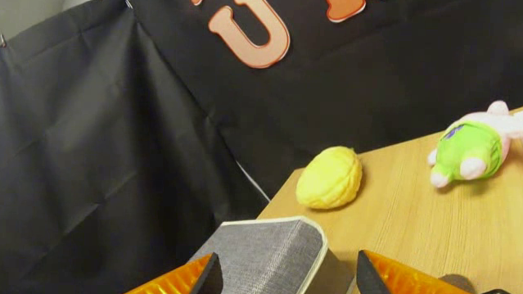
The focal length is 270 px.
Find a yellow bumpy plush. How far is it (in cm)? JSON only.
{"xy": [330, 177], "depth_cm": 57.3}
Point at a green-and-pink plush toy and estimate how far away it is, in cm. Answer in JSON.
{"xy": [475, 148], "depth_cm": 33.4}
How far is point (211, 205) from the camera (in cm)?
102.9
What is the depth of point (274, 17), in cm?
74.6
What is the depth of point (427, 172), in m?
0.51
